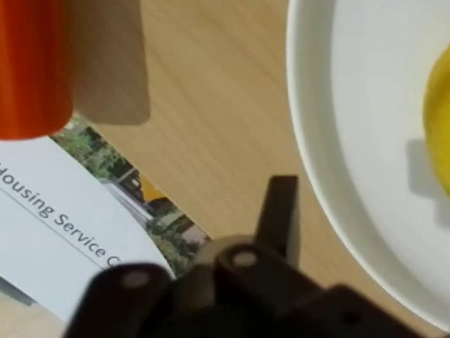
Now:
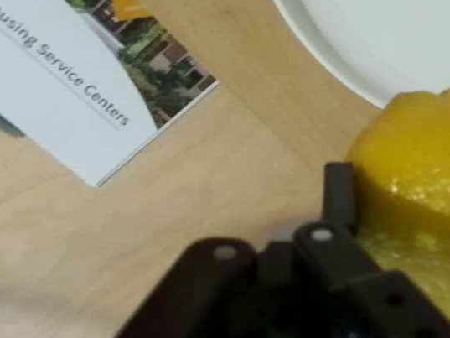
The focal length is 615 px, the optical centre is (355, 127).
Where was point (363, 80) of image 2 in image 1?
[433, 294]
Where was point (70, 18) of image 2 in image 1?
[94, 188]
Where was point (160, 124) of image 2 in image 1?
hidden
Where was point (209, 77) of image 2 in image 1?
hidden
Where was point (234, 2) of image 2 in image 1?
hidden
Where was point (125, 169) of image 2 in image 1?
hidden
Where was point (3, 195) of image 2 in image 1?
out of view
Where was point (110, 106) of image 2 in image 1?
hidden
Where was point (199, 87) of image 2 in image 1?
hidden
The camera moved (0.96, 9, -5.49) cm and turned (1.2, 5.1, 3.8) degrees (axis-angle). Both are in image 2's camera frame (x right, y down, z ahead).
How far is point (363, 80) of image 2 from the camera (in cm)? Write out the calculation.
In image 1: (433, 294)
Lens distortion: small
Corrected for the turn = (433, 294) rotated by (-1.2, -5.1, -3.8) degrees = (389, 303)
Parallax in y = 303 − 80 = 223 px
Pixels from centre = 303 − 127 = 176 px
Depth = (focal length × move down − pixels from centre × move ahead) ÷ parallax = (615 × 9 − 176 × (-5.49)) ÷ 223 = (5535 − (-966.24)) ÷ 223 = 6501.24 ÷ 223 = 29.2 cm
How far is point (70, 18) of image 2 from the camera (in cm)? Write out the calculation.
In image 1: (94, 188)
Lens distortion: small
Corrected for the turn = (94, 188) rotated by (-1.2, -5.1, -3.8) degrees = (31, 224)
Parallax in y = 224 − 18 = 206 px
Pixels from centre = 224 − 127 = 97 px
Depth = (focal length × move down − pixels from centre × move ahead) ÷ parallax = (615 × 9 − 97 × (-5.49)) ÷ 206 = (5535 − (-532.53)) ÷ 206 = 6067.53 ÷ 206 = 29.5 cm
